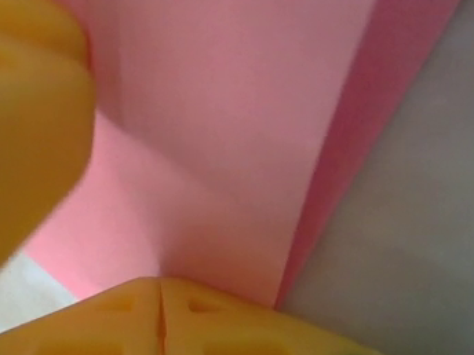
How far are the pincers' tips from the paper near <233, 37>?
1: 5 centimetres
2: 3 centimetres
1: 5 centimetres

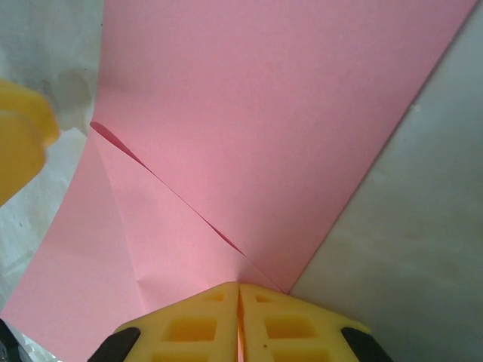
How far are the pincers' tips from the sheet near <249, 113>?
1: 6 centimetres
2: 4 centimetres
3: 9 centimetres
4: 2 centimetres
1: 6 centimetres

